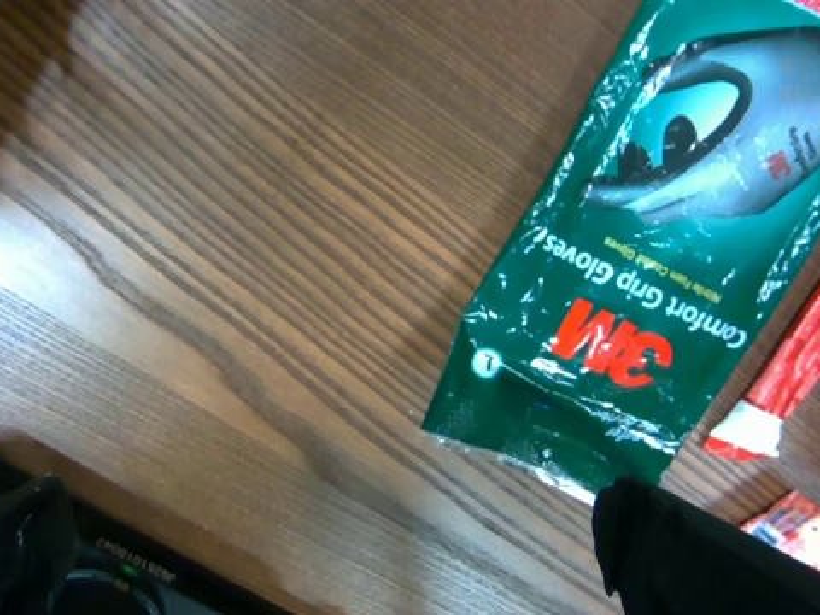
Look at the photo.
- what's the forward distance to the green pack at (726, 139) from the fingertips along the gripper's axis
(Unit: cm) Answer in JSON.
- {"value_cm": 17.3}
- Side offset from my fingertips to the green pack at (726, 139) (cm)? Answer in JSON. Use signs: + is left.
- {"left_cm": -16.5}
